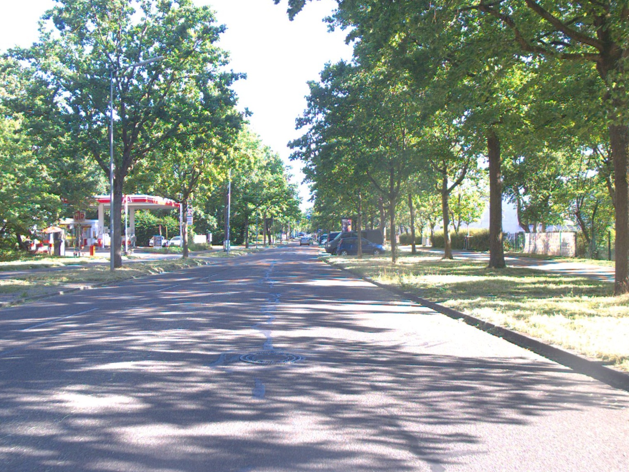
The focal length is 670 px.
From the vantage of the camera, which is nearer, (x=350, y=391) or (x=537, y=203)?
(x=350, y=391)

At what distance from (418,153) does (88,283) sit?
602 inches

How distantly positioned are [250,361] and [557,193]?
1698 inches

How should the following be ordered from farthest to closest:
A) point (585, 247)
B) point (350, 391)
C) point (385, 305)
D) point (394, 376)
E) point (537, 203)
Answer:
point (537, 203)
point (585, 247)
point (385, 305)
point (394, 376)
point (350, 391)

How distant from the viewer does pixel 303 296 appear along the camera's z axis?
17.0 m

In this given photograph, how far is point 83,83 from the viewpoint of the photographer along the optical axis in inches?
1119

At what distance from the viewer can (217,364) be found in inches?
312

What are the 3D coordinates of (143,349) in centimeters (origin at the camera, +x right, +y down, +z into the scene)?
(-232, 146, 900)

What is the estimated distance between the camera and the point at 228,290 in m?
18.8

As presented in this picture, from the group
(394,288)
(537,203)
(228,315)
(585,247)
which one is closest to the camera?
(228,315)

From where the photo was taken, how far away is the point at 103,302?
55.8ft

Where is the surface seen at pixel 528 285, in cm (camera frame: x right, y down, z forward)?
(596, 132, 1881)

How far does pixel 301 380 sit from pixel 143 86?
28.1m

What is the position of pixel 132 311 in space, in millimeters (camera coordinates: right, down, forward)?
(-3921, 1542, 14317)

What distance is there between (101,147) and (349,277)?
42.1ft

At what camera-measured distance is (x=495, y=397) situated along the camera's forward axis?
6.55 m

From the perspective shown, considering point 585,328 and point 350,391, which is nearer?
point 350,391

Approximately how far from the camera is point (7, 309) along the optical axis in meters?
16.9

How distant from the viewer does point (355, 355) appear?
28.8 feet

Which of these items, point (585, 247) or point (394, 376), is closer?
point (394, 376)

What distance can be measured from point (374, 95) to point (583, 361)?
18.2m

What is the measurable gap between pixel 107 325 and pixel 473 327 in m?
6.45

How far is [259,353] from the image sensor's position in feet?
28.6
